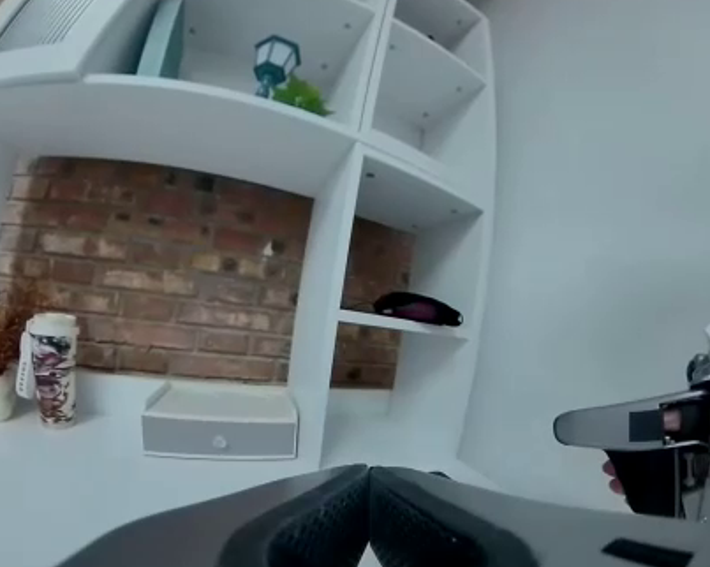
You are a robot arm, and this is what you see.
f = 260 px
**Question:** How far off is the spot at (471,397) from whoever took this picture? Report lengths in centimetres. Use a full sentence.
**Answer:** The depth of the spot at (471,397) is 62.5 cm.

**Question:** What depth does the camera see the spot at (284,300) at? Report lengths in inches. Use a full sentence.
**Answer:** From where the picture was taken, the spot at (284,300) is about 24.8 in away.

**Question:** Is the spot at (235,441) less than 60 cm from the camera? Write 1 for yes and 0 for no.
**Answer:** 1

